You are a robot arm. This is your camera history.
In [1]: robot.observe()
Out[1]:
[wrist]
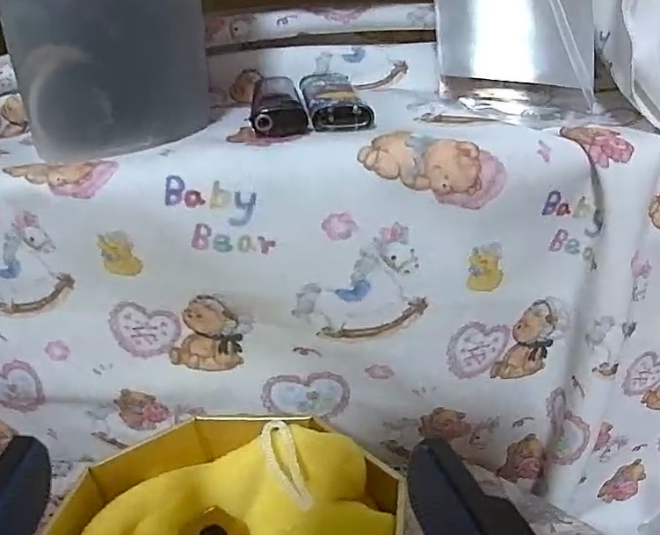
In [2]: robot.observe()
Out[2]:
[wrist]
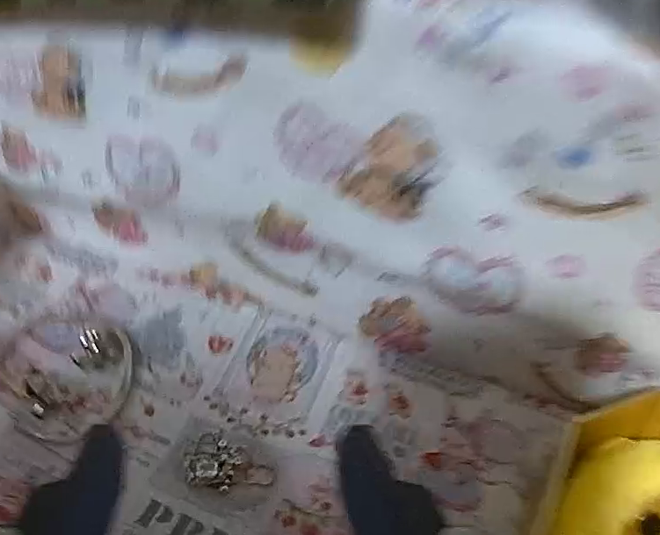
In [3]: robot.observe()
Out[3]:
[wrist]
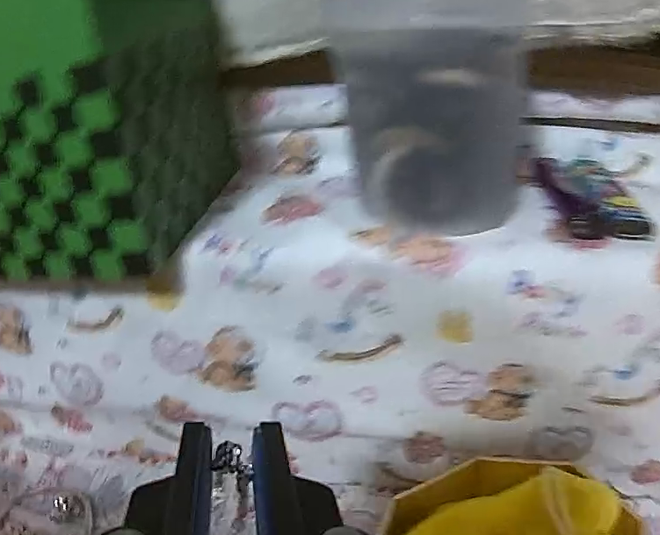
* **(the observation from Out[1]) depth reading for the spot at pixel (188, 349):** 20.5 cm.
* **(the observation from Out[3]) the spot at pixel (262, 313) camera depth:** 23.8 cm.
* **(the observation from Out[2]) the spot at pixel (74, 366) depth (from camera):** 20.1 cm.
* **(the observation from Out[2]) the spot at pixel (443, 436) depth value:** 19.5 cm.
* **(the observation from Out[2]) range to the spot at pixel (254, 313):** 23.1 cm.
